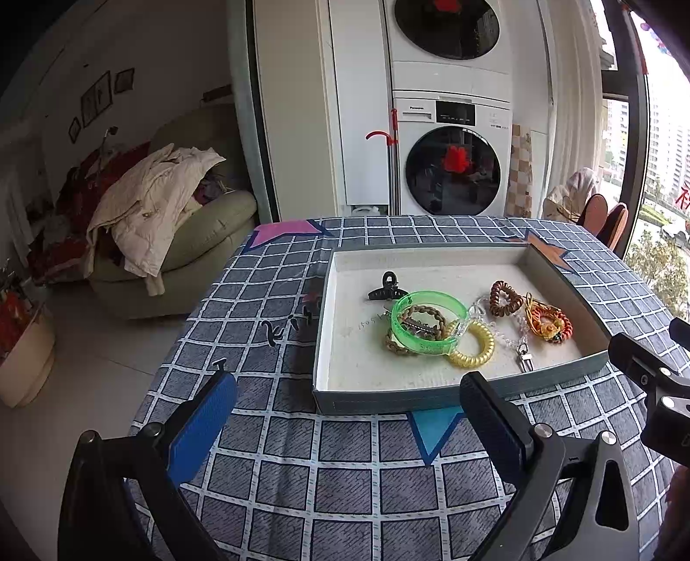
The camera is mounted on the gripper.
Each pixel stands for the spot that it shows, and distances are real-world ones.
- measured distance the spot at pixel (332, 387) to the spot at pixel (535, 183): 1.607 metres
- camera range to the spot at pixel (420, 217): 0.495 metres
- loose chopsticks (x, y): not in frame
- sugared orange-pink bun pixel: no sugared orange-pink bun in this image
